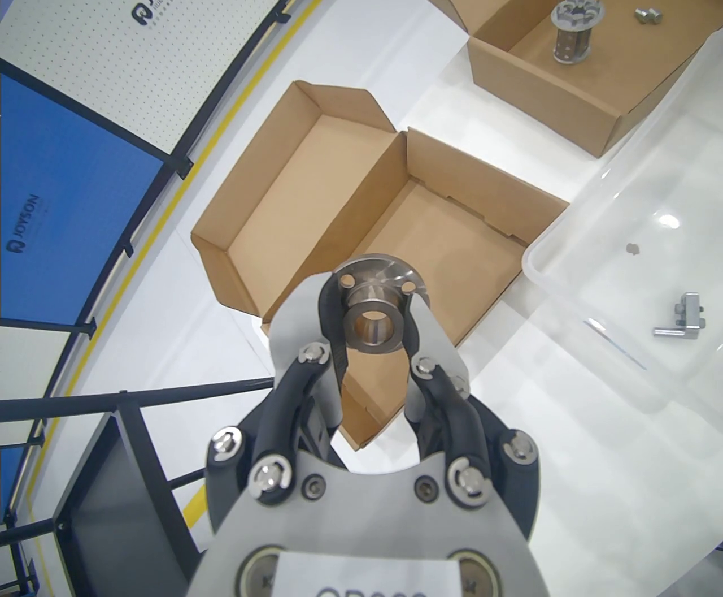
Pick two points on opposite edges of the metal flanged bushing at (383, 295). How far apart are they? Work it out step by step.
Real size ~ 4.9 cm
Edge pixels: (377, 253), (392, 351)
Size in the image = sqrt((392 - 377)**2 + (351 - 253)**2) = 99 px
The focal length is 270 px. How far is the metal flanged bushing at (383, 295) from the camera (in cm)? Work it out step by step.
Distance from the camera = focal length * real size / size in the image = 270 * 4.9 / 99 = 13.4 cm
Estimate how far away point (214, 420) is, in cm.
118.0
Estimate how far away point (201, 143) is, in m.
1.566
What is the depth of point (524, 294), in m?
0.292
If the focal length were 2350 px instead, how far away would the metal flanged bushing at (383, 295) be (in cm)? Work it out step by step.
Distance from the camera = focal length * real size / size in the image = 2350 * 4.9 / 99 = 116.3 cm
